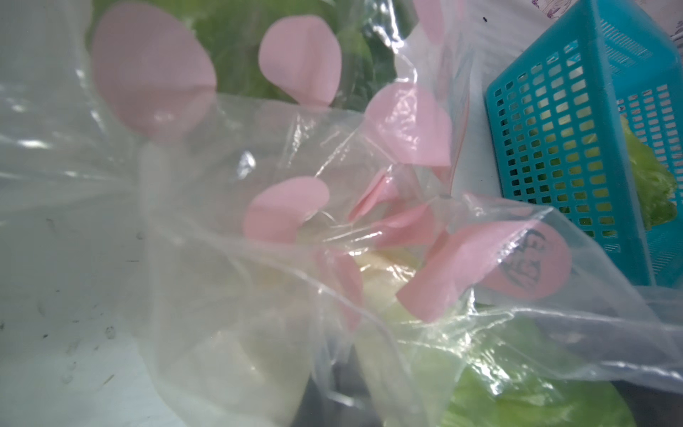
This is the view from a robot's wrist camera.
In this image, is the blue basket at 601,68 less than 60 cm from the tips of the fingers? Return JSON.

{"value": true}

